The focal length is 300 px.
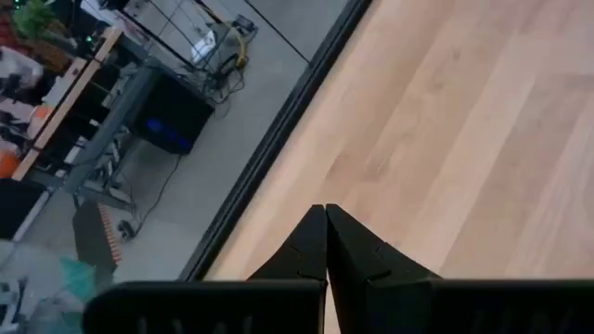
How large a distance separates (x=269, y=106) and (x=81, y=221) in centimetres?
246.0

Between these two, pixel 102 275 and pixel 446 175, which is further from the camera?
pixel 102 275

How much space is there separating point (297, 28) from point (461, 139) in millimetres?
2253

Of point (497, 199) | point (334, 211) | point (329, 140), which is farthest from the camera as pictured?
point (329, 140)

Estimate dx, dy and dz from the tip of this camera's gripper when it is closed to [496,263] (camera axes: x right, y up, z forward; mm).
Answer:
(169, -66, 162)

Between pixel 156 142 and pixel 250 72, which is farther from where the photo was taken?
pixel 250 72

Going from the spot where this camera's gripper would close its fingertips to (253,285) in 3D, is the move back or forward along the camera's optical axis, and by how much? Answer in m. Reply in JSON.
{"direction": "back", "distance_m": 0.074}

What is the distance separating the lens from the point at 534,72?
326 mm

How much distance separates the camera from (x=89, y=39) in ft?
6.954

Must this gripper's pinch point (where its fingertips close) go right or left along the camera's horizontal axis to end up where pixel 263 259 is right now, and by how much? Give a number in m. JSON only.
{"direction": "left", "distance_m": 0.062}

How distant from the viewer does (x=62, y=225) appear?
323.2 centimetres

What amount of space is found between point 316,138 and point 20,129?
7.680 feet

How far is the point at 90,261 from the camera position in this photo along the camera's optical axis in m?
2.568

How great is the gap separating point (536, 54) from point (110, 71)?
2.540 meters

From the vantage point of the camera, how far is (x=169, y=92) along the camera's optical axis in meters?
2.220

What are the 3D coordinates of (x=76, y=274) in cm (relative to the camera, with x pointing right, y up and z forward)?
(-196.0, -91.4, 261.3)

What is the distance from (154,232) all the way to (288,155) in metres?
2.088

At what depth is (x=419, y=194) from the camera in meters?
0.340

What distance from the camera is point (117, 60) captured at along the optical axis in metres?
2.257

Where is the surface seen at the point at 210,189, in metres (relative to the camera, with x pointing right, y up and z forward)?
(-0.609, -0.132, 2.051)

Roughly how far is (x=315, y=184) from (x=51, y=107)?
2.172m

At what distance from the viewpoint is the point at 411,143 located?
1.228 ft

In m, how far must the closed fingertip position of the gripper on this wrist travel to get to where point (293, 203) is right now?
0.333

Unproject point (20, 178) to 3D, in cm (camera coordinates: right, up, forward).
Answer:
(-162.7, -4.8, 173.6)

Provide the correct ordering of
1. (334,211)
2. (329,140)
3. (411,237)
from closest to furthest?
(334,211), (411,237), (329,140)

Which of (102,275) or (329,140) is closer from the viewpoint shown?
(329,140)

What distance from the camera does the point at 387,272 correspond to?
0.200ft
